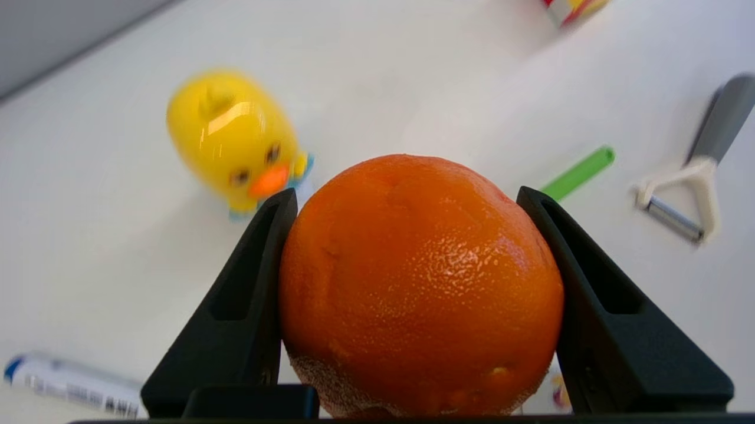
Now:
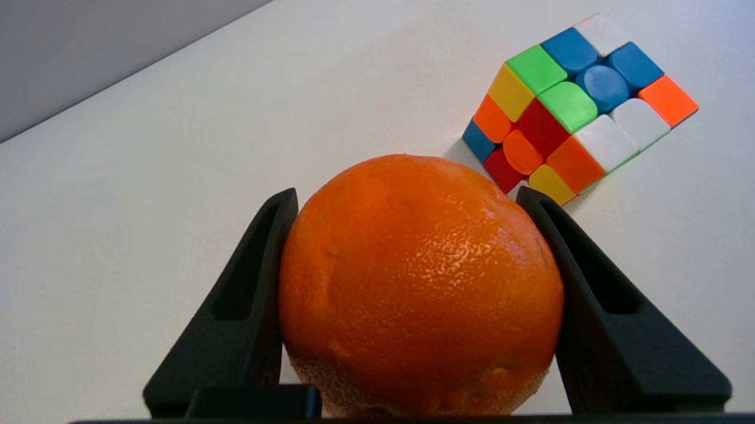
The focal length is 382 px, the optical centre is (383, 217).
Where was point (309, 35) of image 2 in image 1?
out of view
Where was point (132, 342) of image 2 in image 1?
[342, 69]
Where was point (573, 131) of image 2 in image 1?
out of view
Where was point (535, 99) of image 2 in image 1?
out of view
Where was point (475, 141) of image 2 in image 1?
out of view
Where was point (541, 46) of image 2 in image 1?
out of view
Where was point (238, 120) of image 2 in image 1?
out of view
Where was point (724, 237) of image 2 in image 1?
[666, 47]
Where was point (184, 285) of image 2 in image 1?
[365, 44]
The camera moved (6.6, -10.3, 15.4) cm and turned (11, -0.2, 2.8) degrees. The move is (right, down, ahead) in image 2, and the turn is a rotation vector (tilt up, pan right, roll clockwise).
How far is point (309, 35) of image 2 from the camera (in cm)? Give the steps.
In image 1: out of view, so can't triangulate
Estimated depth ≈ 21.1 cm
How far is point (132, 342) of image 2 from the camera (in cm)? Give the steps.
In image 1: (342, 69)
Lens distortion: small
Corrected for the turn = (342, 69) rotated by (-11, 0.2, -2.8) degrees = (340, 150)
Disparity in x = 340 - 132 = 208 px
Pixels from centre = 340 - 383 = -43 px
Depth = (focal length * move right - pixels from centre * move ahead) / disparity = (382 * 6.6 - (-43) * 15.4) / 208 = (2521.2 - (-662.2)) / 208 = 3183.4 / 208 = 15.3 cm
